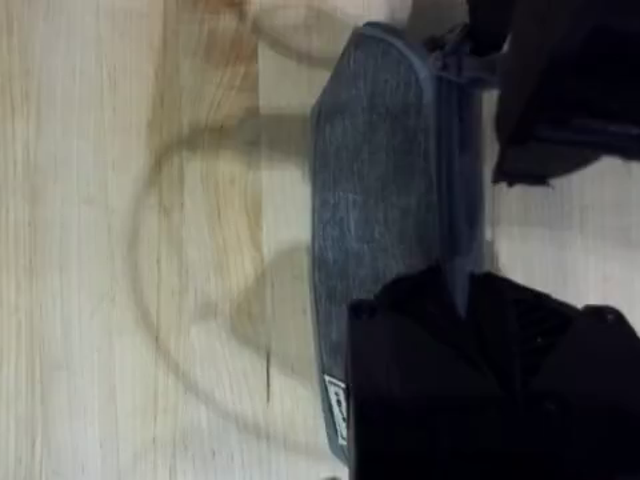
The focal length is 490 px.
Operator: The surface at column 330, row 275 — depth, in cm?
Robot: approx. 23.5 cm
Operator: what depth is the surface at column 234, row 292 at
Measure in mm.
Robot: approx. 286 mm
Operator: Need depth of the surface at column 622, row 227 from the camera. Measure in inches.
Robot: approx. 10.6 in
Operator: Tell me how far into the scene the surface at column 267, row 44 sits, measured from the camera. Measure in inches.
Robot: approx. 11.0 in
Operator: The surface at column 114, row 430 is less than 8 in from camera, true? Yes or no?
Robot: no
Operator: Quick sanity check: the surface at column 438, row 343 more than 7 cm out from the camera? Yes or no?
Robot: yes
